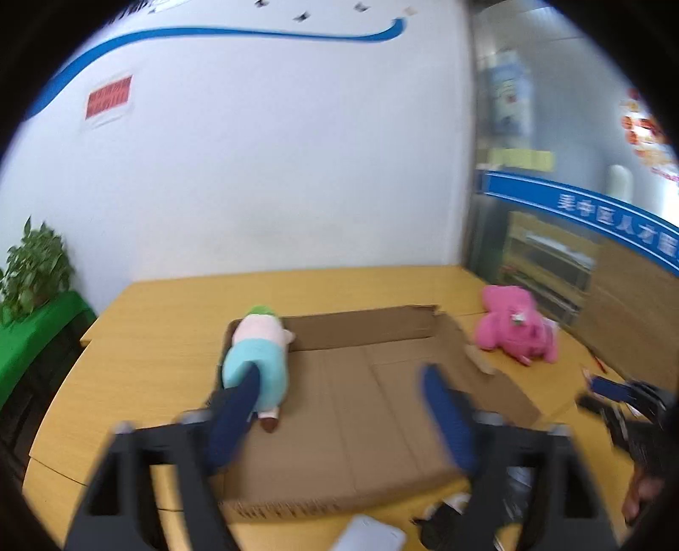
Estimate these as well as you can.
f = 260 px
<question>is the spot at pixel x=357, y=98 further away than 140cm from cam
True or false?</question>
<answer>False.</answer>
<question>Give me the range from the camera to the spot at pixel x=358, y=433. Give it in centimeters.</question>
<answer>34.6cm.</answer>
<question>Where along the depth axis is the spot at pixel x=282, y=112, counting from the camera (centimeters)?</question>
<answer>66.9cm.</answer>
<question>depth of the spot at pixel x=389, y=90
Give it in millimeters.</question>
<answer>696mm.</answer>
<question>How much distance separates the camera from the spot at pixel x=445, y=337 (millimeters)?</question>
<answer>523mm.</answer>
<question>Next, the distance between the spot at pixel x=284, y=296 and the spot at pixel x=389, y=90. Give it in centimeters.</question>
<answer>79.0cm.</answer>
